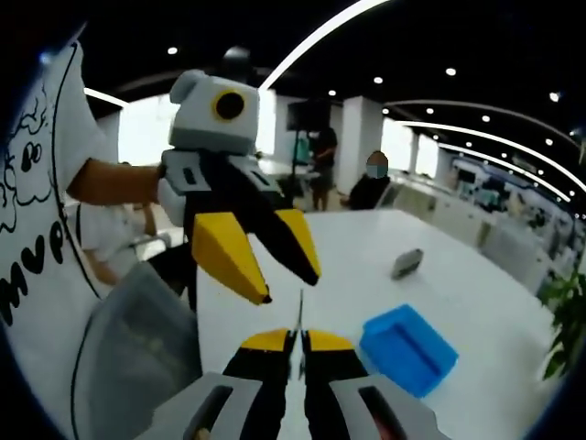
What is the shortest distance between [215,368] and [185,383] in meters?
0.065

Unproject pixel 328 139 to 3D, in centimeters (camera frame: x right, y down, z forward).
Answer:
(44.7, -130.3, 242.2)

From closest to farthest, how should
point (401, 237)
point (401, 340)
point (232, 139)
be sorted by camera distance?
point (232, 139) → point (401, 340) → point (401, 237)

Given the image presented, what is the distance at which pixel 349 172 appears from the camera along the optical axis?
4143 millimetres

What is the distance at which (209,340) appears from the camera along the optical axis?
283mm

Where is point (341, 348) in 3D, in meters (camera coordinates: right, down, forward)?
(0.022, 0.055, 0.080)

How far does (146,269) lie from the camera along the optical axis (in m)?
0.252

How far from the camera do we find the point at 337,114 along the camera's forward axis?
420.6 centimetres

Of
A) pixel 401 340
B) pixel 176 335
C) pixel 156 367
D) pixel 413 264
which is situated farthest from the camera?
pixel 413 264

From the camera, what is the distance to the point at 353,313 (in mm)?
373

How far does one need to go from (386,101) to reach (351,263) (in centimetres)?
464.0

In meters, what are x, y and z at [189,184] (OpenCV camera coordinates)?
(-0.062, -0.029, 0.099)

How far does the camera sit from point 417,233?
803 millimetres

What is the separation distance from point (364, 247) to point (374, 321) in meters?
0.374

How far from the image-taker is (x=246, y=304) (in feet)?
1.235

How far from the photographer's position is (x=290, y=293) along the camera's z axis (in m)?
0.420

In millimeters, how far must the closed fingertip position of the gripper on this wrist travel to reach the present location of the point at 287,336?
33

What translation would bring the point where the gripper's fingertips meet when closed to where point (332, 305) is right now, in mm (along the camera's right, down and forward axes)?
(76, 91, 268)

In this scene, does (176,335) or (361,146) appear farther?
(361,146)

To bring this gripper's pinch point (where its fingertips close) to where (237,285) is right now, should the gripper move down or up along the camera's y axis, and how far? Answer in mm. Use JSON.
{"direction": "up", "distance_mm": 39}

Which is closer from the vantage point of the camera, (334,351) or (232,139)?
(334,351)

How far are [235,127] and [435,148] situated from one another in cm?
702.5

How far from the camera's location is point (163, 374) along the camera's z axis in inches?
7.11

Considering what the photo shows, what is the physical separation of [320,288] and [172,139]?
414 millimetres

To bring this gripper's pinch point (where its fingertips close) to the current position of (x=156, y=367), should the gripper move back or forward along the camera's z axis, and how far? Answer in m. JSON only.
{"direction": "forward", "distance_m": 0.052}

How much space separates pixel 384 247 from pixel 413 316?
37.7cm

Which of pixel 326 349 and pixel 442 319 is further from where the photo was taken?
pixel 442 319
